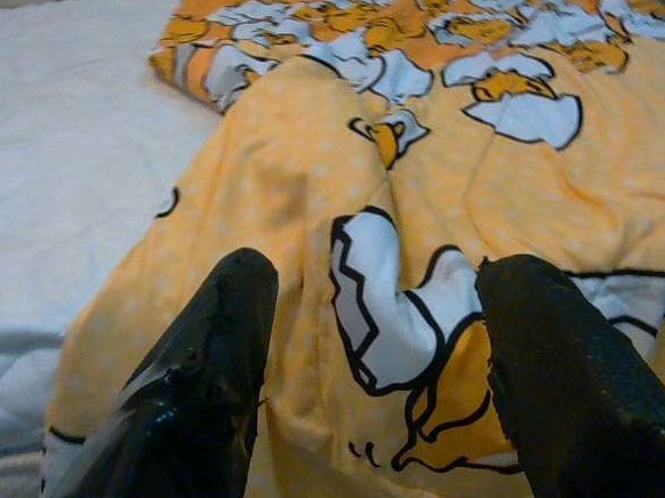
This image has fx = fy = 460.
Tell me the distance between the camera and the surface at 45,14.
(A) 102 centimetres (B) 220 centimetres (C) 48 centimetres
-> (A) 102 centimetres
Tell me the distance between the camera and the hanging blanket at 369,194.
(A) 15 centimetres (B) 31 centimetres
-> (B) 31 centimetres
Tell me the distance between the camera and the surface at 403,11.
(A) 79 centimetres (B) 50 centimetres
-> (A) 79 centimetres
